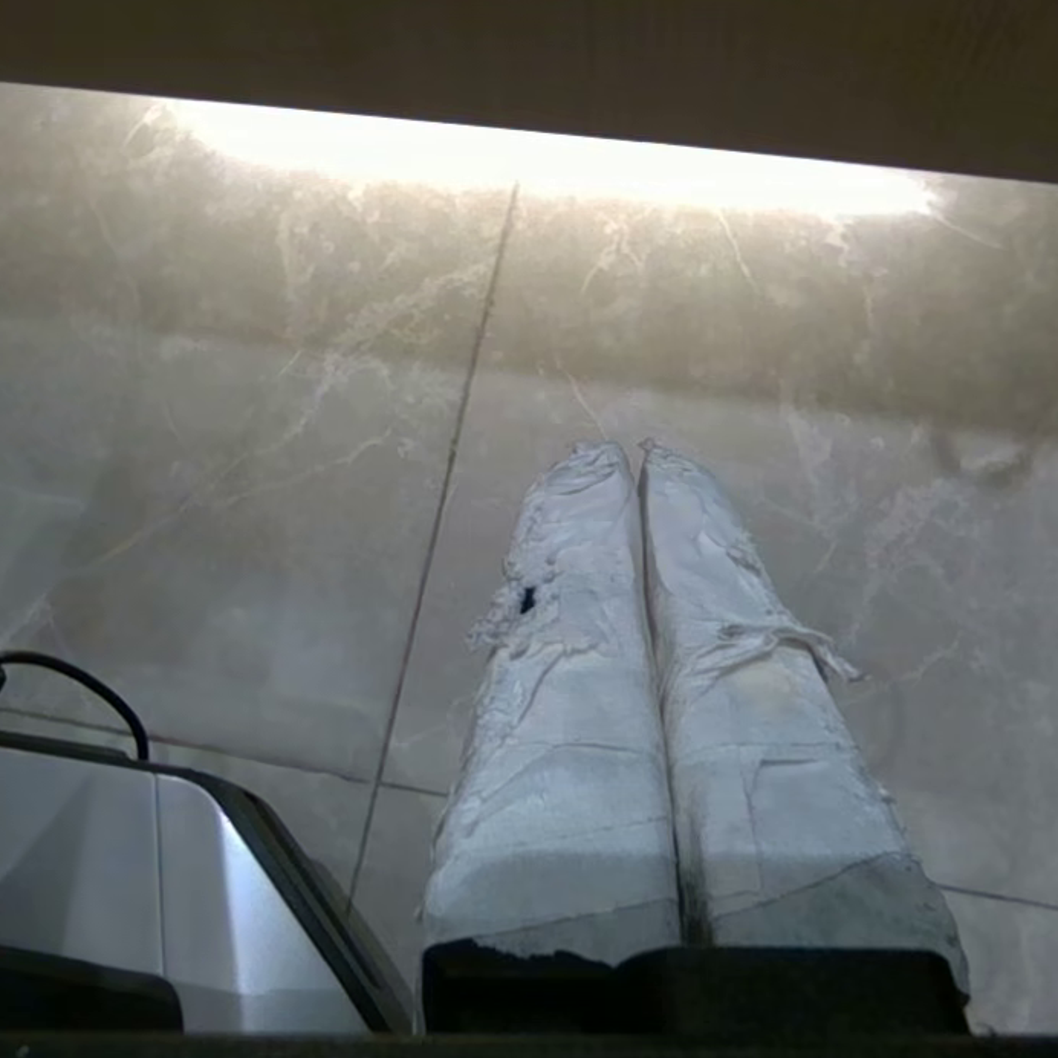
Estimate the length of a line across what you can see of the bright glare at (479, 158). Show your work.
Actual size ≈ 67.3 cm
Endpoints: (178, 131), (935, 201)
Size in the image = √((935 - 178)² + (201 - 131)²) = 760 px
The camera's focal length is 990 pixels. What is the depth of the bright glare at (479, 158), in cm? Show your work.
Distance = focal length · actual size / size in the image = 990 · 67.3 / 760 = 87.7 cm
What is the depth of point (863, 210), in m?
0.824
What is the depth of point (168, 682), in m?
0.728
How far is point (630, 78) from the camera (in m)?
0.570
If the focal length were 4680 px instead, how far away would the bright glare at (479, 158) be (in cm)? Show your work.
Distance = focal length · actual size / size in the image = 4680 · 67.3 / 760 = 414.4 cm
